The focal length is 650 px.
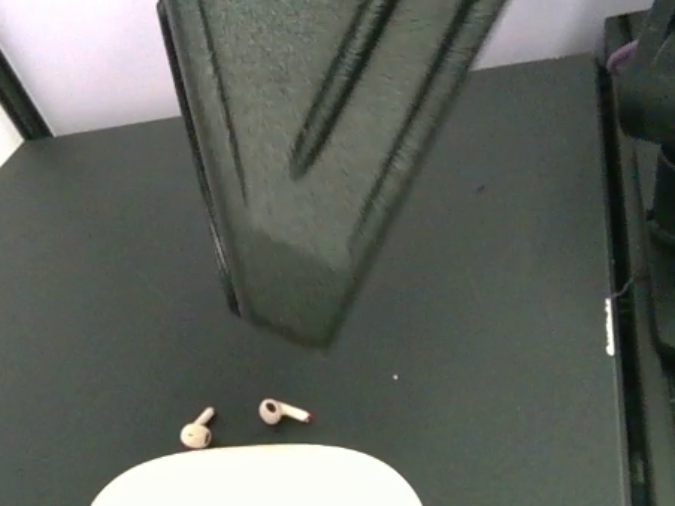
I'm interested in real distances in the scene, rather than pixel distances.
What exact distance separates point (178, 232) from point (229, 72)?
51.9 centimetres

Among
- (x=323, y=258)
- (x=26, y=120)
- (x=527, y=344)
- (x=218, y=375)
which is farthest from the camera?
(x=26, y=120)

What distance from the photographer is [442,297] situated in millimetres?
447

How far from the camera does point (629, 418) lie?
1.172ft

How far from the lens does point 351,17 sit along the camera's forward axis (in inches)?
3.30

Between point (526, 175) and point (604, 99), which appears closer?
point (526, 175)

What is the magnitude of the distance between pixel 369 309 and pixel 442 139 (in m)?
0.202

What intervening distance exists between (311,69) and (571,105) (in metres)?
0.536

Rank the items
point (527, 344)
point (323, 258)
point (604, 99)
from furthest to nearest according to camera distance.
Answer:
point (604, 99) → point (527, 344) → point (323, 258)

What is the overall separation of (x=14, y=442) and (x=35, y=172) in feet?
1.393

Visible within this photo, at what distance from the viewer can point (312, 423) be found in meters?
0.395

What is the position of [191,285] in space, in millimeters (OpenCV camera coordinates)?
(-120, 27, 523)

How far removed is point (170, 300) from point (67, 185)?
0.289 metres

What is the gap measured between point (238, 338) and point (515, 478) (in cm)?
21.3

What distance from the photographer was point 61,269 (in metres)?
0.591

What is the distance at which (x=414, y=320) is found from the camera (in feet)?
1.434

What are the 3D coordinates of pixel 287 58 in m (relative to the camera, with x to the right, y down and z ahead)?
(-0.007, -0.024, 0.083)

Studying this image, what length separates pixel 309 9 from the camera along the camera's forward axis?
0.084 meters

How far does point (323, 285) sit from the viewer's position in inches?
3.19

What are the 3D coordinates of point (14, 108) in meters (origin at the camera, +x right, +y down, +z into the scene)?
(-0.437, -0.197, 0.843)

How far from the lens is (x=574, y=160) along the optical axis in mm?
520

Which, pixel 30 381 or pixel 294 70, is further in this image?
pixel 30 381

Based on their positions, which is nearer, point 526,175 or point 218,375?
point 218,375
